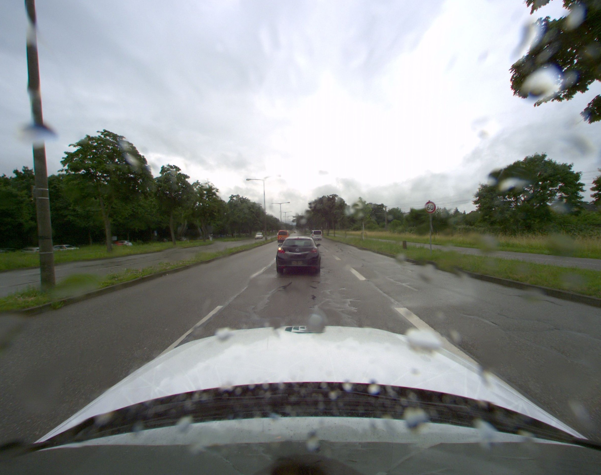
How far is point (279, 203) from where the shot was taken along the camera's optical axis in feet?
237

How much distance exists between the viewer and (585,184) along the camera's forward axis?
2976 centimetres

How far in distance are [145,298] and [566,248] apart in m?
18.9

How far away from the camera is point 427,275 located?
8547 millimetres

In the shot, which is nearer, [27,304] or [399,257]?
[27,304]

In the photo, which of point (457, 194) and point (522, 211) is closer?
point (457, 194)

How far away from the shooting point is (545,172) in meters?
31.2

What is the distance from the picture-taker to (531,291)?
6404mm

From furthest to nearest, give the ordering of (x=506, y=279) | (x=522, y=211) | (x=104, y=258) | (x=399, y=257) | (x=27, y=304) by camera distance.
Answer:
(x=522, y=211) > (x=104, y=258) > (x=399, y=257) > (x=506, y=279) > (x=27, y=304)

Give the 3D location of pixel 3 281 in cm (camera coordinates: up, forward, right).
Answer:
(-173, 992, -1192)

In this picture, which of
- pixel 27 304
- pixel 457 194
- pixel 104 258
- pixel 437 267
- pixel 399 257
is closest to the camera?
pixel 27 304

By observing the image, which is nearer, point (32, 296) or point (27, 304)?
point (27, 304)

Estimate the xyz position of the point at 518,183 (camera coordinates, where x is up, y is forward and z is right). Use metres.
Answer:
(6.85, 31.05, 27.79)

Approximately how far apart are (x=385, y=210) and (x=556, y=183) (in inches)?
1931

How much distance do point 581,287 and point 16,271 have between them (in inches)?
995

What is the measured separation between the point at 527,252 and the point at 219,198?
44.6 meters

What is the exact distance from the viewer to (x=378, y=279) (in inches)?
317

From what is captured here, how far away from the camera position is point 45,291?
5634 mm

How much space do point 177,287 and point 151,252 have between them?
963 inches

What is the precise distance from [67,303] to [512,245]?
21.7 meters

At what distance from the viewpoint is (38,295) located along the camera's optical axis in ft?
17.6

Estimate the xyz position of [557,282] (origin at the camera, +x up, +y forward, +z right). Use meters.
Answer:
(-1.15, 6.37, 6.69)

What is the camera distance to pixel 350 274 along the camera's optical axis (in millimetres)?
8830
